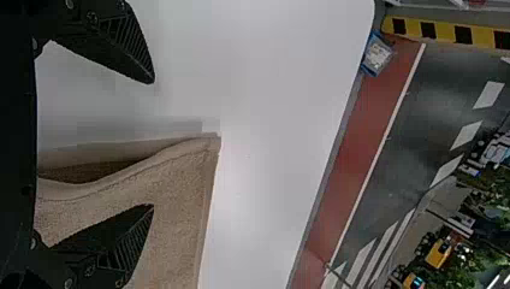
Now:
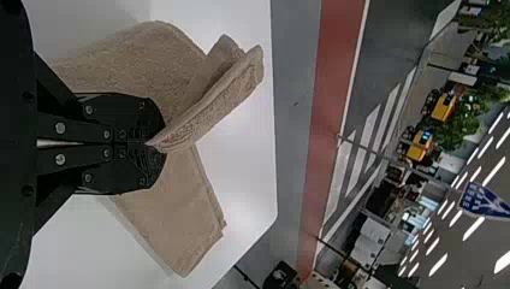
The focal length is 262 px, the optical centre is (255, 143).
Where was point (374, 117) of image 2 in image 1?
[367, 252]
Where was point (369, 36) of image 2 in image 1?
[375, 178]
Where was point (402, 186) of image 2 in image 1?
out of view
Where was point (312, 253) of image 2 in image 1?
out of view
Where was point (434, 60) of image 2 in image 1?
[432, 208]
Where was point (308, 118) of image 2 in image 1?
[301, 244]
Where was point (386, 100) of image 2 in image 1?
[382, 236]
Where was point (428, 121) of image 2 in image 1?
[421, 262]
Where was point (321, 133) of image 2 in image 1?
[311, 260]
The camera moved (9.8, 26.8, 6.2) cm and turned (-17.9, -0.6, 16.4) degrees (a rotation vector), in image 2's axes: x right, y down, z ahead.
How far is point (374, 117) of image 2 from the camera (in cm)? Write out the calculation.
Same point in image 1: (367, 252)
Lens distortion: small
With the camera's turn undone = (367, 252) rotated by (17.9, 0.6, -16.4) degrees = (377, 132)
Parallax in y = 132 - 117 = 15 px
Pixels from centre = 132 - 143 = -11 px
Depth = (focal length * move down - pixels from centre * move ahead) / parallax = (262 * 26.8 - (-11) * 6.2) / 15 = (7021.6 - (-68.2)) / 15 = 7089.8 / 15 = 472.7 cm
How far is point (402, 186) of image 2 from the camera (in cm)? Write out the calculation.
Same point in image 1: out of view, so can't triangulate
Estimated depth: about 786.8 cm
